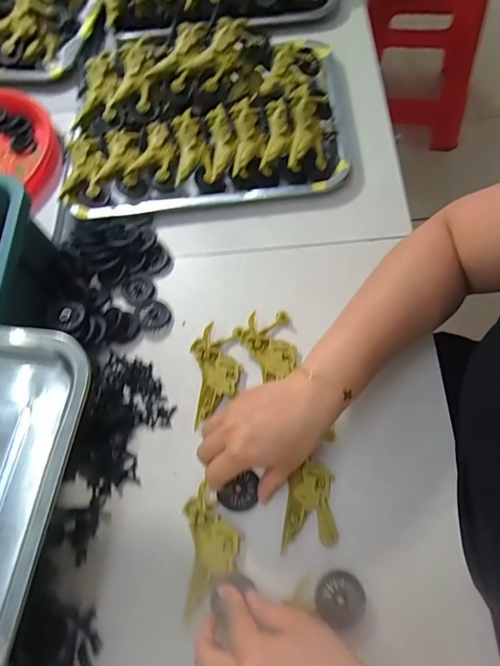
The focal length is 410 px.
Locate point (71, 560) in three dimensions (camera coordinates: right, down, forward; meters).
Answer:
(-0.155, 0.198, 0.356)

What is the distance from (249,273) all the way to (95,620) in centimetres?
35.4

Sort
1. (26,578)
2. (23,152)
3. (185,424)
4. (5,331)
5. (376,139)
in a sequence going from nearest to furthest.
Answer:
(26,578), (5,331), (185,424), (23,152), (376,139)

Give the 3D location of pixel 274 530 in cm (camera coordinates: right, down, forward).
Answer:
(2.1, 16.3, 33.8)

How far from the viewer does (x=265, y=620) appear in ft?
0.951

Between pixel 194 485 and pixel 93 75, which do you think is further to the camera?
pixel 93 75

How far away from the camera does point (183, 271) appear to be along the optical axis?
46.6 cm

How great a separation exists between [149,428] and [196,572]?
13.3 centimetres

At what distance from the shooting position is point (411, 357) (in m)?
0.366

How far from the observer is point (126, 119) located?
51.2 centimetres

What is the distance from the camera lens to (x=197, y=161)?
19.18 inches

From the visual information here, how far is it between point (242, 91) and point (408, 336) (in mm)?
380

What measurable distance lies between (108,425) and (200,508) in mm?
122

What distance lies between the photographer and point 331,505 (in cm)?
34.9

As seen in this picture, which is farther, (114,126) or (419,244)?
(114,126)

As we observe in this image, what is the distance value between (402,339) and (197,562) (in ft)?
0.829

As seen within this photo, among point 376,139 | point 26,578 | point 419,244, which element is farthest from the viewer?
point 376,139

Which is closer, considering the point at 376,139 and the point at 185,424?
the point at 185,424

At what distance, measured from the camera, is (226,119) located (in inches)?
18.55

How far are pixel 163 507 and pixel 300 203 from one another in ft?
1.161

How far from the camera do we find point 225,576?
13.02 inches

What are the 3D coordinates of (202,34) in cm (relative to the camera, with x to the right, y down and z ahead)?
(-5.9, -37.2, 50.9)

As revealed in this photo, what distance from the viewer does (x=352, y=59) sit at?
2.130 ft
